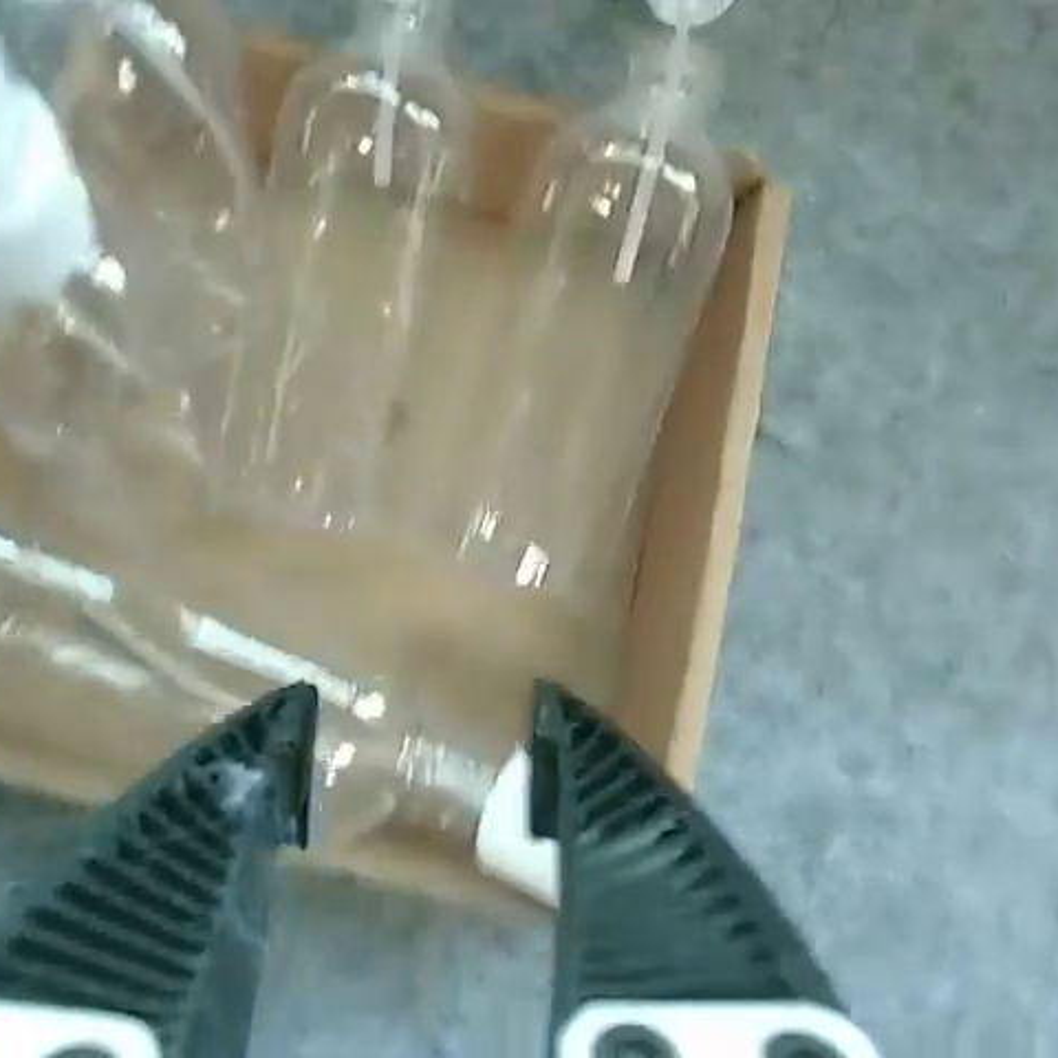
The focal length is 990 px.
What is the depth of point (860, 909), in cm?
22.0
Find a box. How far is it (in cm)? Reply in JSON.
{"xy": [693, 501], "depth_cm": 20.7}
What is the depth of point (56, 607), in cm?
20.1
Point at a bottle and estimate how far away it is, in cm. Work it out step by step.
Position in the image: (340, 115)
Endpoints: (265, 245), (430, 274)
Apparent span = √((430 − 265)² + (274 − 245)²) = 168 px
Physical span ≈ 4.1 cm
Depth = focal length × physical span / apparent span = 990 × 4.1 / 168 = 24.2 cm
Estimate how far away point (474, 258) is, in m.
0.25
